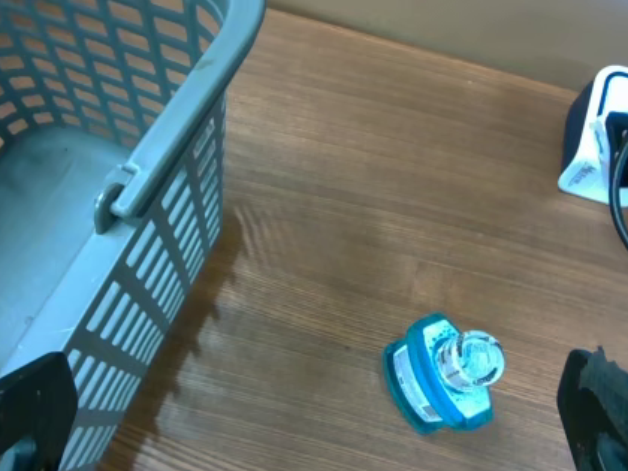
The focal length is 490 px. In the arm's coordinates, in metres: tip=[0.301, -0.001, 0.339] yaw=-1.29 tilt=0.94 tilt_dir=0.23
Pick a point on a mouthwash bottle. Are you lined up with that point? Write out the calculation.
Mouthwash bottle: pixel (443, 362)
Going straight down, the gripper lands at: (288, 439)
Offset right in the image ~ 0.091 m
Offset up in the image ~ 0.039 m
Image right, in the arm's axes = (cos(yaw), sin(yaw)) = (cos(-1.29), sin(-1.29)) = (0.277, -0.961)
Image up, in the arm's axes = (-sin(yaw), cos(yaw)) = (0.961, 0.277)
Move = offset right * image right + offset up * image up = 0.091 * (0.277, -0.961) + 0.039 * (0.961, 0.277) = (0.063, -0.077) m
Target = tip + move = (0.301, -0.001) + (0.063, -0.077) = (0.364, -0.078) m
Length of the move = sqrt(0.063**2 + (-0.077)**2) = 0.099 m
Lined up (within 0.02 m)? 0.099 >= 0.02, so no
